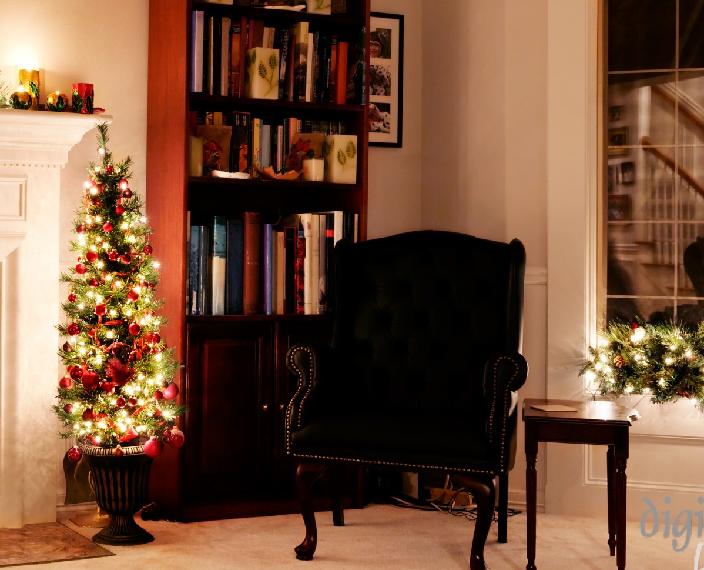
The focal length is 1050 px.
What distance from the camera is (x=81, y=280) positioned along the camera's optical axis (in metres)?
3.74

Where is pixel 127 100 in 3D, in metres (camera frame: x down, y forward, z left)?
(-0.74, 4.17, 0.91)

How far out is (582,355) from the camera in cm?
427

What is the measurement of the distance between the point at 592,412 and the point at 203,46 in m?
1.97

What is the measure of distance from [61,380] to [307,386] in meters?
0.88

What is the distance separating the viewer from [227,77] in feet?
13.3

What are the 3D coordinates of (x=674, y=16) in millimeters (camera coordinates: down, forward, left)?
(-1081, 4226, -1298)

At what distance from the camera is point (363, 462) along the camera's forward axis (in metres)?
3.44

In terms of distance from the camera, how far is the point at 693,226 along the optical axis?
422 cm

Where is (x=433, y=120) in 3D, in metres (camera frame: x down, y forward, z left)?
(-0.74, 4.74, -0.37)

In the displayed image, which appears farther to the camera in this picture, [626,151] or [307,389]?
[626,151]

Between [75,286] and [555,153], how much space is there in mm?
1979

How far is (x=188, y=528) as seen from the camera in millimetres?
3883

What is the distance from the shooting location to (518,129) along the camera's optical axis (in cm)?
439

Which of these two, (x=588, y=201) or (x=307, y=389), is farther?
(x=588, y=201)

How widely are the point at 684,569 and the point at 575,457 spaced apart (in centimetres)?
81

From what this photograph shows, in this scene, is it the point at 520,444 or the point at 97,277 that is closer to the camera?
the point at 97,277

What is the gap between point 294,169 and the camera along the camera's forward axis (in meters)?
4.20

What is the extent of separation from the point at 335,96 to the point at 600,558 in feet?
6.72

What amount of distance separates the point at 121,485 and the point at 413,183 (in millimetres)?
1985

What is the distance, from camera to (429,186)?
188 inches
